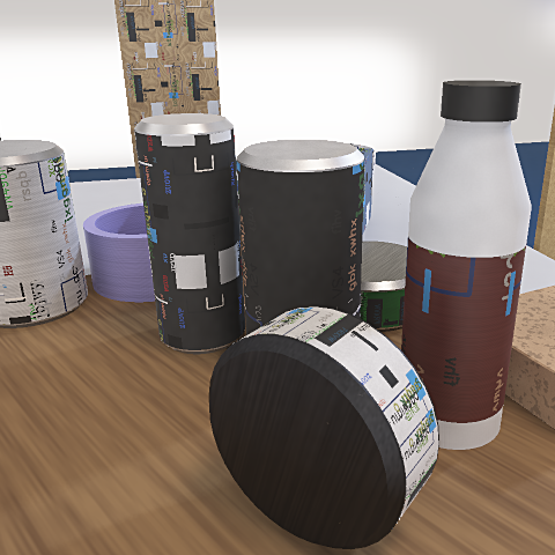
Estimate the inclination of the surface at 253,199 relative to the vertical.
~0°

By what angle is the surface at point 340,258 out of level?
~90°

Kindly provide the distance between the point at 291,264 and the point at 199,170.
~0.07 m

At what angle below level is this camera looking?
~23°

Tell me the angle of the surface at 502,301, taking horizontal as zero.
~90°

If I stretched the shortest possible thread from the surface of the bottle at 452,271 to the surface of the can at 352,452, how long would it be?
~0.05 m

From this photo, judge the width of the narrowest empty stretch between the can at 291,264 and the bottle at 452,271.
~0.04 m

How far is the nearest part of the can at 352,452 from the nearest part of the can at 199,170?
~0.10 m

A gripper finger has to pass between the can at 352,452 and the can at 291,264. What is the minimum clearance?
~0.06 m

